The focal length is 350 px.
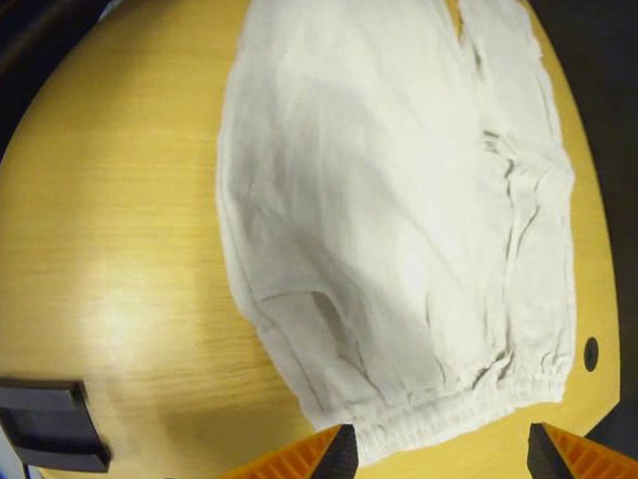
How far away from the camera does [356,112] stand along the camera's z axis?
0.23 meters

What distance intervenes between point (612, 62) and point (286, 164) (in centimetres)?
58.3

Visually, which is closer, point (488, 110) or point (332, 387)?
point (332, 387)

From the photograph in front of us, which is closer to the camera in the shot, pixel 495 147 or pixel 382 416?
pixel 382 416

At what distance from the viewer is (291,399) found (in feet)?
0.57

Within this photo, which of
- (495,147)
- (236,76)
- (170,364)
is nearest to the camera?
(170,364)

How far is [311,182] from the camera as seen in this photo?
20.6 cm

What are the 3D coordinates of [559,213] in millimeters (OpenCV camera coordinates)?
(276, -43, 331)

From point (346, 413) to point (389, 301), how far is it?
0.08m

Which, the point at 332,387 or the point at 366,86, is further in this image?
the point at 366,86

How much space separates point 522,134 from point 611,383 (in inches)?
17.97

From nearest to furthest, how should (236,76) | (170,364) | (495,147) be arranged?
1. (170,364)
2. (236,76)
3. (495,147)

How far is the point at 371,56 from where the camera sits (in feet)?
0.81

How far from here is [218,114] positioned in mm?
195

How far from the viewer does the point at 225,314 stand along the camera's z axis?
0.17 m

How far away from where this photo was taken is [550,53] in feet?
1.54

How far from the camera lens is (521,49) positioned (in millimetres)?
398

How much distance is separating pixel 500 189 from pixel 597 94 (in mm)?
394

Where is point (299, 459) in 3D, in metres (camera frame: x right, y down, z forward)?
(-0.015, 0.090, 0.105)

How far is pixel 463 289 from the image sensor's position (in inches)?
9.22

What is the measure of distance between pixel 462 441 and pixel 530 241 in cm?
22.6

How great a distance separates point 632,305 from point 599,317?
0.09m

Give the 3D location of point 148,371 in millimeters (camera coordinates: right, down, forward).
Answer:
(-94, 69, 151)
